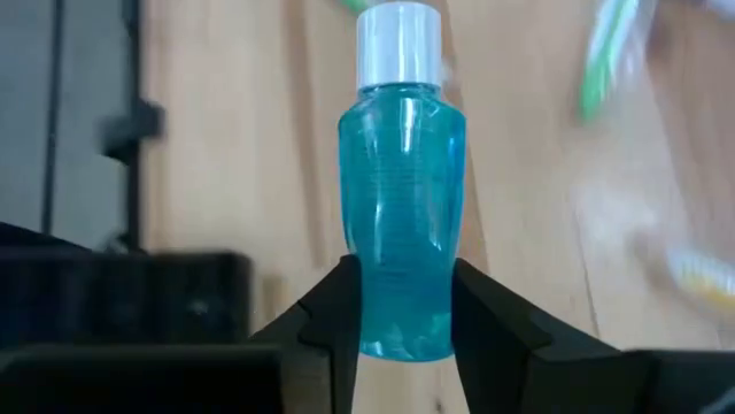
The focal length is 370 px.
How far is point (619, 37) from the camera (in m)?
0.18
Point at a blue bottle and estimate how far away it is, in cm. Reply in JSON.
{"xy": [400, 230], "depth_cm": 9.2}
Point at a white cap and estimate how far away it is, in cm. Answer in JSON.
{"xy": [399, 44], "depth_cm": 9.4}
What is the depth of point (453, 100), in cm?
20.7
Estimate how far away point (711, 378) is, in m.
0.03
